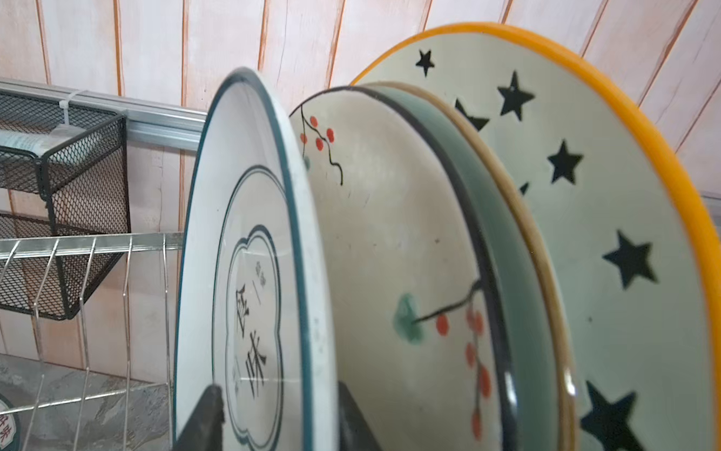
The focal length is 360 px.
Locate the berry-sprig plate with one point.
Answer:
(398, 244)

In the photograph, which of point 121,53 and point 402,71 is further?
point 121,53

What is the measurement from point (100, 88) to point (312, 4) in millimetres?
230

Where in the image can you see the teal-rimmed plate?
(258,215)

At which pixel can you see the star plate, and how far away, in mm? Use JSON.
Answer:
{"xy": [622, 191], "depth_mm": 107}

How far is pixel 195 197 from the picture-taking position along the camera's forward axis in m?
0.180

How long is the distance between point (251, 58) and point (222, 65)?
0.101ft

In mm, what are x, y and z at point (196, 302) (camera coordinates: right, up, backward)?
(-90, -39, -186)

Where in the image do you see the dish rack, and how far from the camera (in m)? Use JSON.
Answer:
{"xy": [3, 249], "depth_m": 0.196}

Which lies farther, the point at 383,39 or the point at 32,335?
the point at 32,335

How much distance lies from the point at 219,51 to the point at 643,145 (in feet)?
1.077

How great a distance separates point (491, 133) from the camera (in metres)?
0.145

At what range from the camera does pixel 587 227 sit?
0.378ft

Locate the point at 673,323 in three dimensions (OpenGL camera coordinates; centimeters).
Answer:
(6.5, -1.9, -9.8)

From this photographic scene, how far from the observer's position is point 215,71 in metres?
0.329

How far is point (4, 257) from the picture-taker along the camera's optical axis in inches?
7.74

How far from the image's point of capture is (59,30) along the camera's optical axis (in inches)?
11.26

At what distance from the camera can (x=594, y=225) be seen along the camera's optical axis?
113mm

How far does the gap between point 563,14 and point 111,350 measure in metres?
0.647

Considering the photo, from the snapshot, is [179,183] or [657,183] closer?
[657,183]

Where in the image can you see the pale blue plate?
(526,298)

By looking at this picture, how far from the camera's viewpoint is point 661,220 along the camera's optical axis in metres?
0.100
